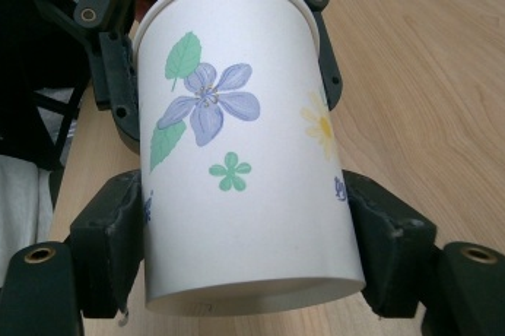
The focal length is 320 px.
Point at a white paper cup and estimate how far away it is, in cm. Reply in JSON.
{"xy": [251, 249], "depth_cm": 6.3}
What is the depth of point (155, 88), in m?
0.088
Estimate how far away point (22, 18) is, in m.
0.306
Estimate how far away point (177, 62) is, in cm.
8.5
